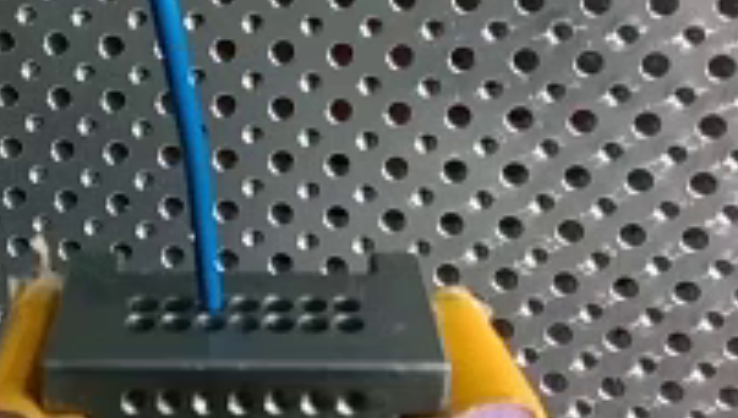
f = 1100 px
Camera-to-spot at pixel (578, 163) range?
About 38.6 centimetres from the camera.
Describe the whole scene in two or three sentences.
A dark grey block with rows of small round holes sits between two yellow fingers at the bottom of the view. A blue wire or thin cable runs down from the top edge to one of the holes in the block. Behind them is a shiny metal surface covered in a regular pattern of round holes.
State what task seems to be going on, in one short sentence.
A blue wire seems to be getting inserted into or removed from a hole in a dark grey block.
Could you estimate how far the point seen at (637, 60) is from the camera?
37.1 centimetres from the camera.
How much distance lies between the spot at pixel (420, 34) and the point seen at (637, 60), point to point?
Approximately 7.0 centimetres.
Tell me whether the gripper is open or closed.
Closed around a dark grey block
